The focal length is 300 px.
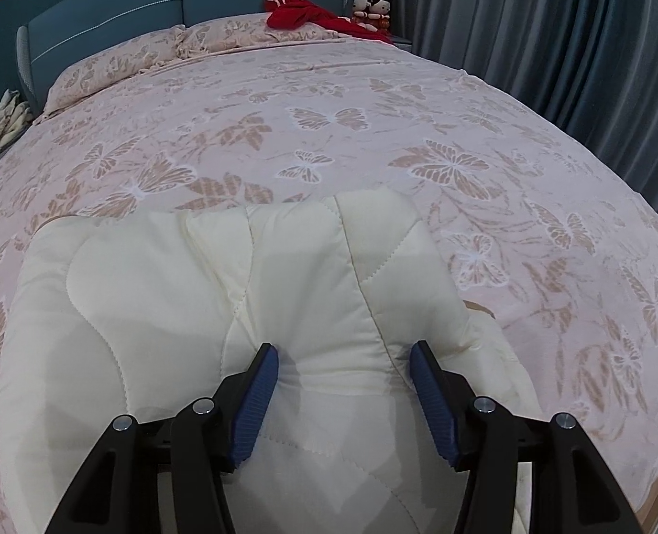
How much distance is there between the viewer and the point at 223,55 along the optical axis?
82.7 cm

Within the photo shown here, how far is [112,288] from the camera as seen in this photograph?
14.5 cm

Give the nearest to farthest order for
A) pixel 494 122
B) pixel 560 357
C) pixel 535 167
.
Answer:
pixel 560 357 → pixel 535 167 → pixel 494 122

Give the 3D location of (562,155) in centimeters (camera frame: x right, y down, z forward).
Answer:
(46.6, -22.9, 42.1)

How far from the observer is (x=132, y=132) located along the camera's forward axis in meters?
0.40

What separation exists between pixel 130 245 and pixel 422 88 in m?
0.67

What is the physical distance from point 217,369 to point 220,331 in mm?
20

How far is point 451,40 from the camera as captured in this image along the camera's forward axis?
1.14 m

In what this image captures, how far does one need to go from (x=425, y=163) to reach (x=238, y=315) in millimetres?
287

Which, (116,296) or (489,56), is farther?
(489,56)

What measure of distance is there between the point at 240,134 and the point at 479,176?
31.9 centimetres

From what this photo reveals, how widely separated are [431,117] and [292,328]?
1.516 feet

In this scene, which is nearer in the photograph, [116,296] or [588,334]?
[116,296]

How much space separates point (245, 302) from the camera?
146 millimetres

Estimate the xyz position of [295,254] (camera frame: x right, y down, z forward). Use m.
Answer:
(-0.016, -0.006, 0.144)

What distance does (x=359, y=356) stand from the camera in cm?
13.3

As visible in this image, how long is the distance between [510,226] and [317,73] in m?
0.59

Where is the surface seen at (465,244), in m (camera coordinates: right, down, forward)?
(0.120, -0.020, 0.239)

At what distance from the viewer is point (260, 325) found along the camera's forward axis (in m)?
0.14

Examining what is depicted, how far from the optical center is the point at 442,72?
0.74m

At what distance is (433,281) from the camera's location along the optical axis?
0.13 metres

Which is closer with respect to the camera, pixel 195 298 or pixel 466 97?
pixel 195 298

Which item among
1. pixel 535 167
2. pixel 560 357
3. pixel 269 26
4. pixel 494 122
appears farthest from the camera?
pixel 269 26
